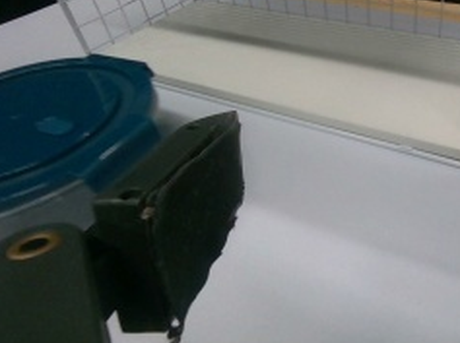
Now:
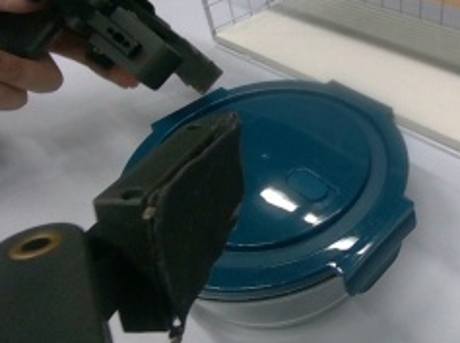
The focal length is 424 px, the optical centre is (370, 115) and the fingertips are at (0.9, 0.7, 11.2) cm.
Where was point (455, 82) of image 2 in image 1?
[341, 70]
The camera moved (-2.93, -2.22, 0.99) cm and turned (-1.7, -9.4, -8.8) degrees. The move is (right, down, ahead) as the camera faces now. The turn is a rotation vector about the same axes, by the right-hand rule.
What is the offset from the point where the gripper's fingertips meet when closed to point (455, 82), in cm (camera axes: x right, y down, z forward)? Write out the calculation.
Same point in image 1: (341, 70)
Lens distortion: small
With the camera's turn undone = (341, 70) rotated by (1.7, 9.4, 8.8) degrees = (419, 58)
Parallax in x = 419 - 455 = -36 px
Pixels from centre = 419 - 370 = 49 px
Depth = (focal length · move right - pixels from centre · move ahead) / parallax = (424 · (-2.93) - 49 · 0.99) / (-36) = (-1242.32 - 48.51) / (-36) = -1290.83 / (-36) = 35.9 cm
Right of the camera = (x - centre x) · depth / focal length = (455 - 370) · 35.9 / 424 = 7.2 cm
Down from the camera = (y - centre y) · depth / focal length = (82 - 115) · 35.9 / 424 = -2.8 cm
From the fingertips = (right, down, depth) - fingertips = (7.2, -2.8, 35.9) - (0.9, 0.7, 11.2) = (6.3, -3.5, 24.7) cm
Between the fingers? no
